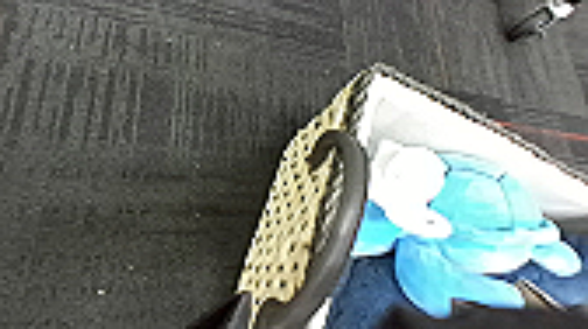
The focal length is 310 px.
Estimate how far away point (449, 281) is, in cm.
24.1
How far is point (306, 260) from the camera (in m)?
0.200
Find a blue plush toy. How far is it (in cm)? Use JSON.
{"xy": [502, 236], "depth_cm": 23.8}
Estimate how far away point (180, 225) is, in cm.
32.7
